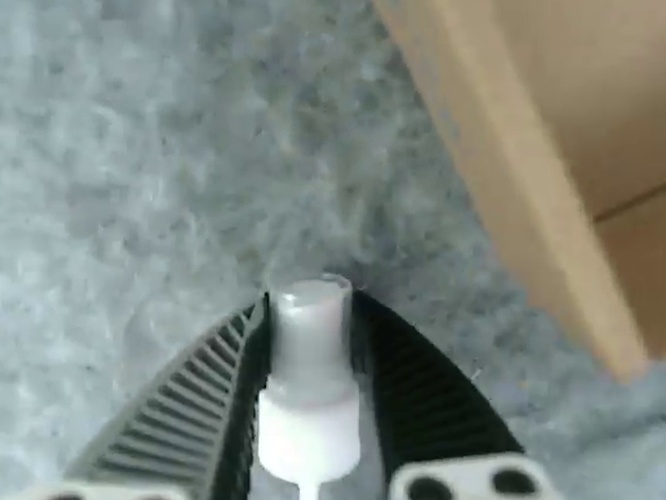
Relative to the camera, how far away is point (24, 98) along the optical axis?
122mm

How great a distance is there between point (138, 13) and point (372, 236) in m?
0.072

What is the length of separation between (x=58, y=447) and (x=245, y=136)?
0.101 meters

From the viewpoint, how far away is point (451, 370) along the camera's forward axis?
0.104 metres

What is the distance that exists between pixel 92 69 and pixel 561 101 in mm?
110

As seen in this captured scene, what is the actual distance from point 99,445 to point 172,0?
91mm

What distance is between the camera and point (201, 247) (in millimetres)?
130

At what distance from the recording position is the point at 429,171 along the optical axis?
0.402ft

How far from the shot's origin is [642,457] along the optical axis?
135mm

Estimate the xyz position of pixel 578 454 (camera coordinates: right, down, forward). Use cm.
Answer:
(6.4, 5.3, 13.5)

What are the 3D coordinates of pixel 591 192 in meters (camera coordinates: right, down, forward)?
(0.065, -0.014, 0.132)

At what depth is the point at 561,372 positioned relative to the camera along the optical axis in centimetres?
13.2

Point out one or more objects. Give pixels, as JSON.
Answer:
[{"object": "cardboard box", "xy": [515, 171]}]

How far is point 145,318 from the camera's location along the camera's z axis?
13.5cm

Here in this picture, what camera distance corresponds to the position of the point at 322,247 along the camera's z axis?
129mm
